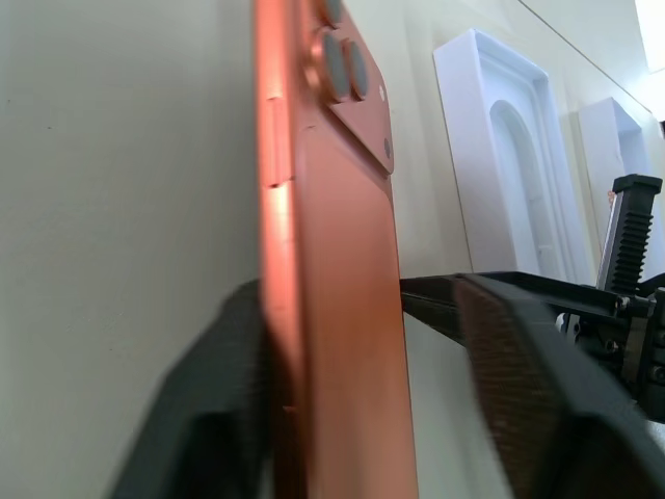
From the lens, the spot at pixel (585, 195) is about 12.9 inches away.
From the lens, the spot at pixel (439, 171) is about 7.8 inches away.
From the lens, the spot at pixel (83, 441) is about 3.5 inches away.
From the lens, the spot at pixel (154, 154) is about 4.2 inches away.
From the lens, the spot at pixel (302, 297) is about 2.9 inches away.
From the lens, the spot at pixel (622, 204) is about 6.6 inches away.
